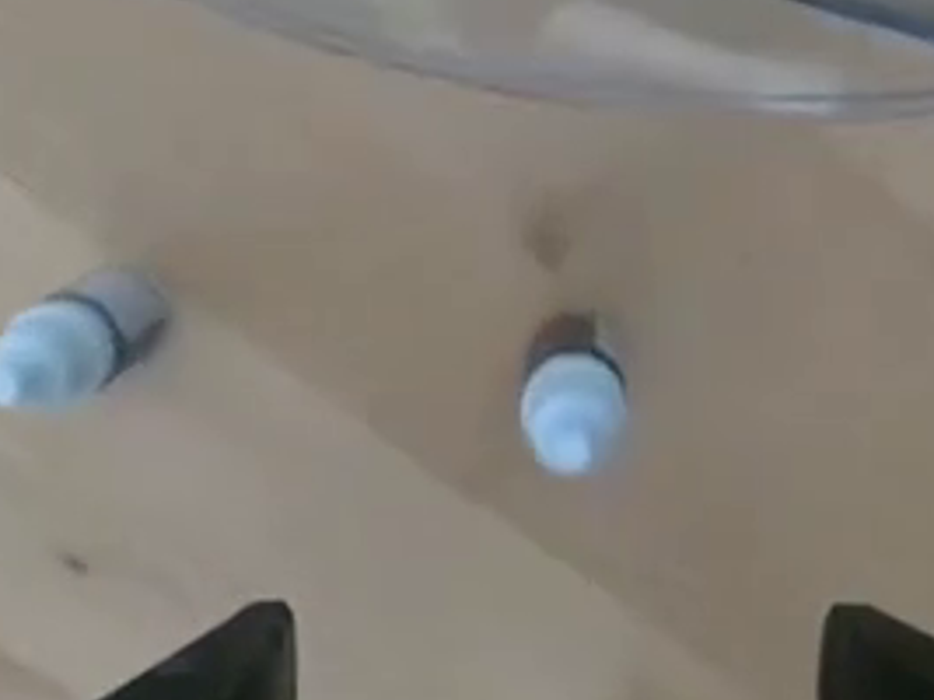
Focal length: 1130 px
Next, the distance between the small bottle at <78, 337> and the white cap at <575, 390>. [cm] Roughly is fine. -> 8 cm
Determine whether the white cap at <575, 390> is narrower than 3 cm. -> yes
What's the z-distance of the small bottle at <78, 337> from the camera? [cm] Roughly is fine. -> 19 cm
